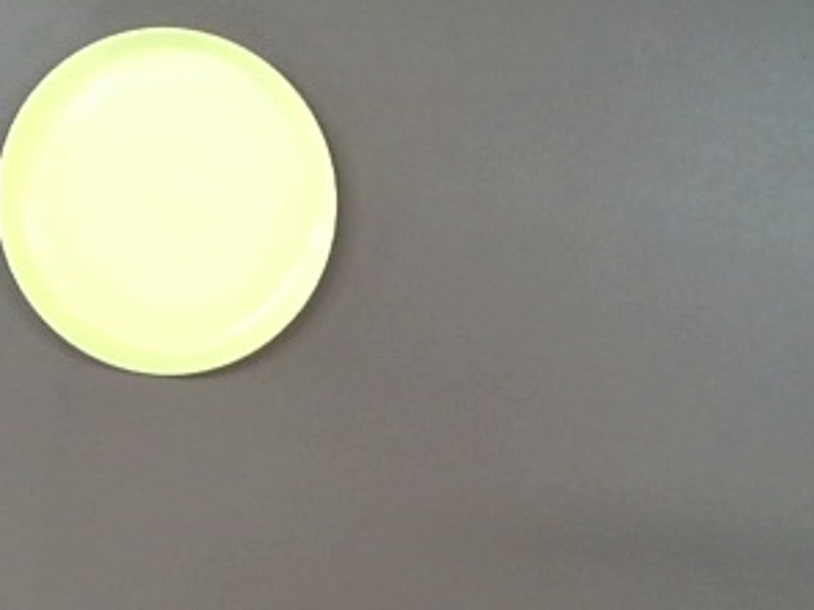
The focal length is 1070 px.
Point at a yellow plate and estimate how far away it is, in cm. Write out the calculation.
Position in the image: (169, 183)
Endpoints: (166, 28), (166, 374)
Size in the image = 374 - 28 = 346 px
Actual size ≈ 18.7 cm
Distance = focal length × actual size / size in the image = 1070 × 18.7 / 346 = 57.8 cm
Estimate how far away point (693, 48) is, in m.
0.576
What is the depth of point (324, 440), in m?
0.623
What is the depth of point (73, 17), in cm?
57.9
